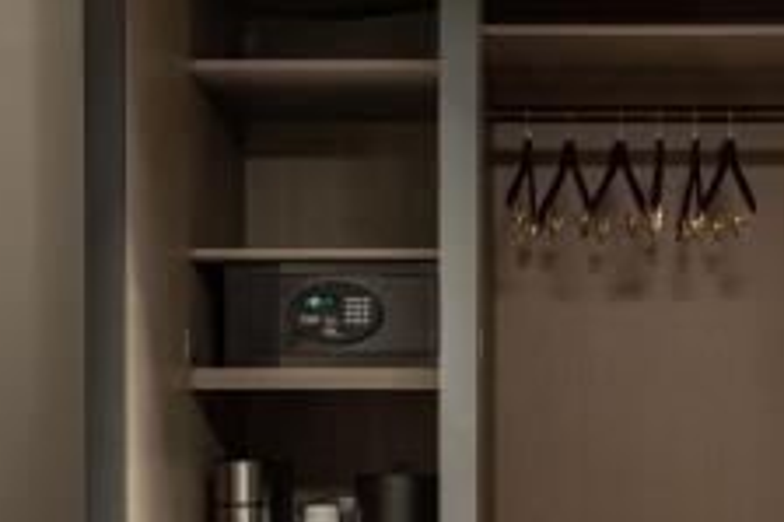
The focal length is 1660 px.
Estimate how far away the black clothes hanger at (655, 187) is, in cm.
345.8
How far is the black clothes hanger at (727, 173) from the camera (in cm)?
346.7
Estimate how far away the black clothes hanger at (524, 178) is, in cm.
344.5
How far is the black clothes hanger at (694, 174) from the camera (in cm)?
345.5
